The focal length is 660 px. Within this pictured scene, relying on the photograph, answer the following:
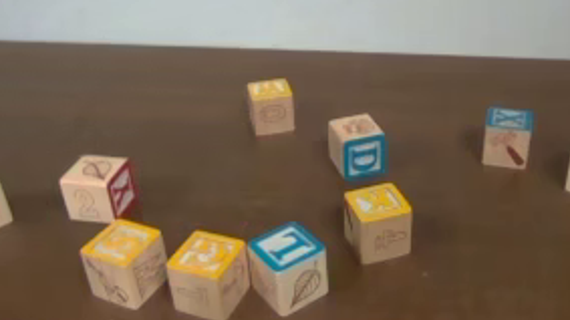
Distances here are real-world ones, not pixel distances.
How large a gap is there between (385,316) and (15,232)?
236 millimetres

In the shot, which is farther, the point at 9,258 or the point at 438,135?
the point at 438,135

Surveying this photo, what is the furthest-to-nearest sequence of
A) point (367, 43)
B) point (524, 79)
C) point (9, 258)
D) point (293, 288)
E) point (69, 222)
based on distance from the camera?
point (367, 43)
point (524, 79)
point (69, 222)
point (9, 258)
point (293, 288)

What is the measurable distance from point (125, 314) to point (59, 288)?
0.047 m

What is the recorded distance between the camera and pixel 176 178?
0.463 metres

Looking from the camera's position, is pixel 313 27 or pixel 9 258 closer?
pixel 9 258

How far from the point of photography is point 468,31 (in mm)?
603

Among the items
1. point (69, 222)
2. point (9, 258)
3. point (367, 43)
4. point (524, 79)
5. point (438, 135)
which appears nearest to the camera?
point (9, 258)

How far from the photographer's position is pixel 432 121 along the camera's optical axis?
50.6 centimetres

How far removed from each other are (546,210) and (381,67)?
0.245m

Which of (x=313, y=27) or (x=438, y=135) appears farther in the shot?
(x=313, y=27)

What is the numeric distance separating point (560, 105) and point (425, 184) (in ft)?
0.547

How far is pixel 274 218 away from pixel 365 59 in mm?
258

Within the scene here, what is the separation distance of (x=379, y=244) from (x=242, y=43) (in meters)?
0.347

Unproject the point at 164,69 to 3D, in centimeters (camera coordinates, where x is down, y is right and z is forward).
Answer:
(-8.5, -11.0, 62.6)

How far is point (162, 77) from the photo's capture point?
0.608m

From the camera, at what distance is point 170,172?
0.471m

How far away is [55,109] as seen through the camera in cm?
56.4

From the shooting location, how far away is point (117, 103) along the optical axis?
1.865 feet

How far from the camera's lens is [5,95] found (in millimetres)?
598

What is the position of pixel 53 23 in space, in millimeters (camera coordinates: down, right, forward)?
(-139, -231, 687)

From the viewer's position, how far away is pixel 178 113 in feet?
1.794

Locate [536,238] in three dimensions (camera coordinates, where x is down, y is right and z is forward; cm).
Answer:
(4.7, 15.0, 37.6)
